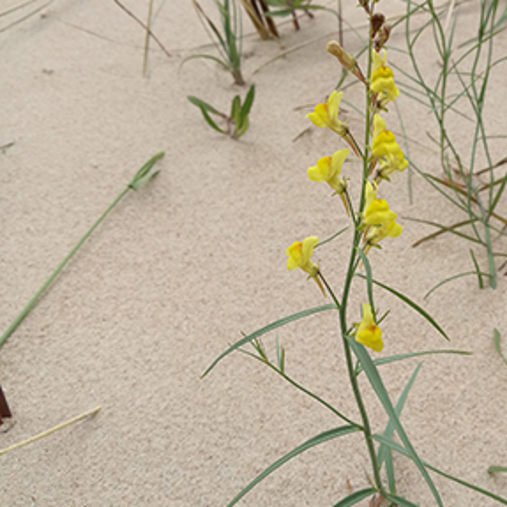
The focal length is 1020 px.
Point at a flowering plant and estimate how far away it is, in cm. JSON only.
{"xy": [359, 348], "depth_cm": 34.0}
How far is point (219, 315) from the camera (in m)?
0.500
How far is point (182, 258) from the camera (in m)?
0.529
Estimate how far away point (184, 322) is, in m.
0.497
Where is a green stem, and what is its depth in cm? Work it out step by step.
Pixel: (350, 281)
Edge pixels: (371, 6), (378, 490)
Span in pixels = sqrt((378 - 371)^2 + (490 - 6)^2) = 484 px
Physical span ≈ 16.5 cm
Distance from the camera = focal length * physical span / span in pixels = 1020 * 16.5 / 484 = 34.8 cm
